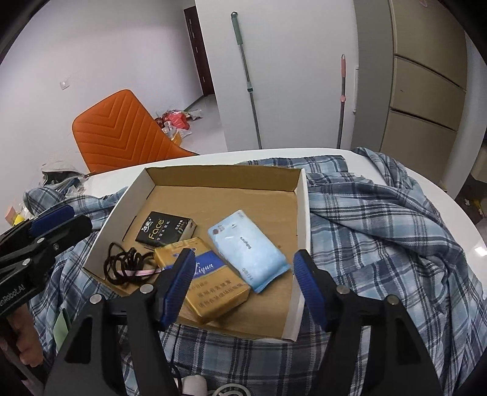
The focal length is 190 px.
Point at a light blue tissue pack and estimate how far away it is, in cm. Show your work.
Pixel: (248, 250)
Opposite edges: (231, 265), (264, 234)
Apparent size = sqrt((264 - 231)^2 + (265 - 234)^2) = 45 px
Real size ≈ 4.1 cm
Depth = focal length * real size / apparent size = 190 * 4.1 / 45 = 17.3 cm
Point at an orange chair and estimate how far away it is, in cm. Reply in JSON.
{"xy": [122, 134], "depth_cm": 68.0}
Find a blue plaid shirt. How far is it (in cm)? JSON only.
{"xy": [380, 231], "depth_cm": 16.4}
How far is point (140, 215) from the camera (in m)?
0.25
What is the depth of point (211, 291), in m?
0.15
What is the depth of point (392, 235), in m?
0.15
